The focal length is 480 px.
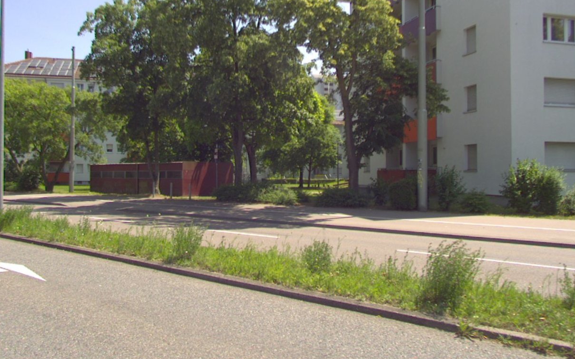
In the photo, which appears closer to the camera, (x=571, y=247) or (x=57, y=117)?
(x=571, y=247)

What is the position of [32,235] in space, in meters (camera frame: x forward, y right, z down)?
(9.77, -5.42, 1.17)

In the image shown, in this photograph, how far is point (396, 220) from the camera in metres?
15.6

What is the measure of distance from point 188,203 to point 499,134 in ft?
50.2

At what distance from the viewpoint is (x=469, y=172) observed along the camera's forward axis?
22480 millimetres

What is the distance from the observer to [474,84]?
2217 centimetres

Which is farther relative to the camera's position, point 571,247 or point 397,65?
point 397,65

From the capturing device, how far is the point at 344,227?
551 inches

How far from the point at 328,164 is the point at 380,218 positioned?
33.2 meters

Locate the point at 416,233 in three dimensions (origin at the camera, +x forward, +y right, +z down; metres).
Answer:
(12.59, 3.29, 1.33)

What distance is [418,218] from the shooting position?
631 inches

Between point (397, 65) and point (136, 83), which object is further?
point (136, 83)

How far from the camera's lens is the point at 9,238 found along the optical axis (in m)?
10.0

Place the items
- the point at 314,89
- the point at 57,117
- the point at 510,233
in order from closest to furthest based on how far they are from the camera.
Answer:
1. the point at 510,233
2. the point at 314,89
3. the point at 57,117

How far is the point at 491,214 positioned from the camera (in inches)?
654

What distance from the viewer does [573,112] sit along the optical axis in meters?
21.0

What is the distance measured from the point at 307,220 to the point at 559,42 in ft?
46.3

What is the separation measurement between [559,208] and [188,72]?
55.2ft

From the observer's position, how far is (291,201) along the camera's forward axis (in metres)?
21.6

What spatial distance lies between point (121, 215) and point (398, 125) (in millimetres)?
12151

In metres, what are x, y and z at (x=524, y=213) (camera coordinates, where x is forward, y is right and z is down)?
(16.88, 8.02, 1.11)

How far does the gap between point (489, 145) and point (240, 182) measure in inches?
458

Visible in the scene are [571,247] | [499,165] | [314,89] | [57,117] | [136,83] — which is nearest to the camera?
[571,247]
